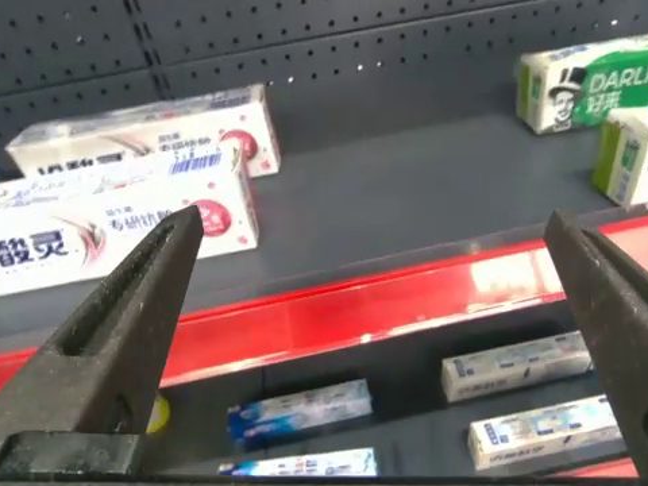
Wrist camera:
Depth estimate for pixel <560, 388>, please. (in meters) Roughly is fine. Digits only.
Answer:
0.60
How far away does pixel <428, 243> sit from the point where this was shot in meters? Roughly is fine. Digits only.
Answer:
0.27
Let me know the depth of pixel <386, 323>. (in meters) Roughly is fine. Digits only.
Answer:
0.27
